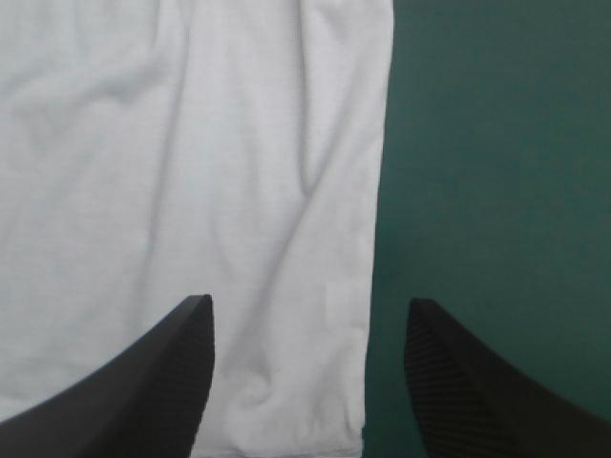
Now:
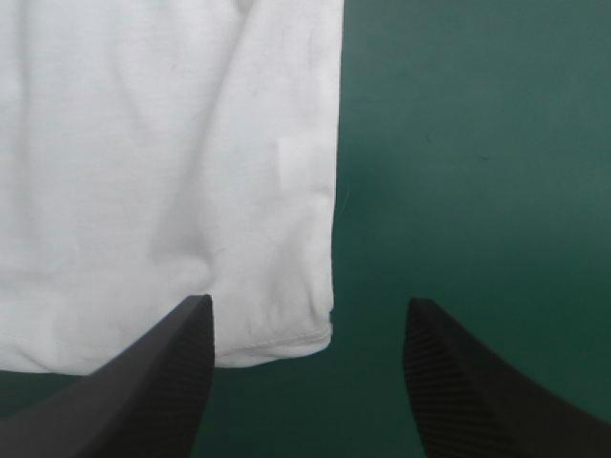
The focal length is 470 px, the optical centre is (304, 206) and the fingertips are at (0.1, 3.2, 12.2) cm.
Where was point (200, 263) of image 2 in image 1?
[260, 380]
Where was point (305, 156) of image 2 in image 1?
[346, 298]
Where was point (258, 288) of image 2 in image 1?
[304, 404]
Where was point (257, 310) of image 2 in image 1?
[302, 423]
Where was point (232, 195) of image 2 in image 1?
[290, 326]
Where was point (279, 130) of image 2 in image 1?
[327, 276]
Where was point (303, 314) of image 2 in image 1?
[339, 429]
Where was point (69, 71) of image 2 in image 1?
[182, 232]
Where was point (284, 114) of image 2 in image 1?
[331, 266]
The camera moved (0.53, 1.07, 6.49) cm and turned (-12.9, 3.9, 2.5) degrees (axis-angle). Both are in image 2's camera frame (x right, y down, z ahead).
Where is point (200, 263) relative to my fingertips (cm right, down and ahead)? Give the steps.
Match in image 1: (260, 380)
Lens distortion: small
Without the rotation = (260, 380) rotated by (12.9, -3.9, -2.5) degrees = (236, 270)
Shift in x = 236 − 200 = 36 px
Pixels from centre = 236 − 304 = -68 px
Depth = (focal length × move right − pixels from centre × move ahead) / shift = (470 × 0.53 − (-68) × 6.49) / 36 = (249.1 − (-441.32)) / 36 = 690.42 / 36 = 19.2 cm
Right of the camera = (x − centre x) × depth / focal length = (200 − 304) × 19.2 / 470 = -4.2 cm
Down from the camera = (y − centre y) × depth / focal length = (263 − 206) × 19.2 / 470 = 2.3 cm
From the fingertips = (right, down, depth) − fingertips = (-4.2, 2.3, 19.2) − (0.1, 3.2, 12.2) = (-4.3, -0.9, 7.0) cm
Between the fingers? no
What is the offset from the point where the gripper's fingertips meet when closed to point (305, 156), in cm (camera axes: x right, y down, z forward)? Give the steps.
Match in image 1: (346, 298)
Lens distortion: small
Without the rotation = (346, 298) rotated by (12.9, -3.9, -2.5) degrees = (315, 190)
Shift in y = 190 − 156 = 34 px
Pixels from centre = 190 − 206 = -16 px
Depth = (focal length × move down − pixels from centre × move ahead) / shift = (470 × 1.07 − (-16) × 6.49) / 34 = (502.9 − (-103.84)) / 34 = 606.74 / 34 = 17.8 cm
Right of the camera = (x − centre x) × depth / focal length = (305 − 304) × 17.8 / 470 = 0.0 cm
Down from the camera = (y − centre y) × depth / focal length = (156 − 206) × 17.8 / 470 = -1.9 cm
From the fingertips = (right, down, depth) − fingertips = (0.0, -1.9, 17.8) − (0.1, 3.2, 12.2) = (-0.1, -5.1, 5.6) cm
Between the fingers? no
